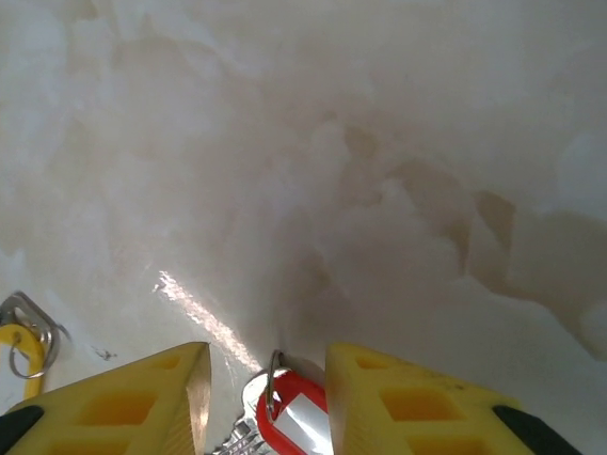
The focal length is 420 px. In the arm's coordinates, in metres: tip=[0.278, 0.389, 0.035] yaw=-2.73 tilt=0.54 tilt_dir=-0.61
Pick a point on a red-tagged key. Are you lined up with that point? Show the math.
Red-tagged key: at (292, 412)
Spot straight below the gripper: (293, 331)
Error right in the picture ≈ 0.000 m
Error up in the picture ≈ -0.023 m
Picture right, in the arm's axes = (cos(yaw), sin(yaw)) = (cos(-2.73), sin(-2.73)) = (-0.916, -0.400)
Picture up, in the arm's axes = (-sin(yaw), cos(yaw)) = (0.400, -0.916)
Move = error right × picture right + error up × picture up = 0.000 × (-0.916, -0.400) + (-0.023) × (0.400, -0.916) = (-0.009, 0.021) m
Goal = tip + move = (0.278, 0.389) + (-0.009, 0.021) = (0.269, 0.410) m
Length of the move = √((-0.009)² + 0.021²) = 0.023 m
Lined up (within 0.02 m)? 0.023 ≥ 0.02, so no
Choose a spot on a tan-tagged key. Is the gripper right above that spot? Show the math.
Tan-tagged key: at (18, 354)
Spot straight below the gripper: (293, 331)
Error right in the picture ≈ -0.091 m
Error up in the picture ≈ -0.015 m
Picture right, in the arm's axes = (cos(yaw), sin(yaw)) = (cos(-2.73), sin(-2.73)) = (-0.916, -0.400)
Picture up, in the arm's axes = (-sin(yaw), cos(yaw)) = (0.400, -0.916)
Move = error right × picture right + error up × picture up = -0.091 × (-0.916, -0.400) + (-0.015) × (0.400, -0.916) = (0.077, 0.050) m
Goal = tip + move = (0.278, 0.389) + (0.077, 0.050) = (0.355, 0.439) m
Length of the move = √(0.077² + 0.050²) = 0.092 m
Lined up (within 0.02 m)? 0.092 ≥ 0.02, so no
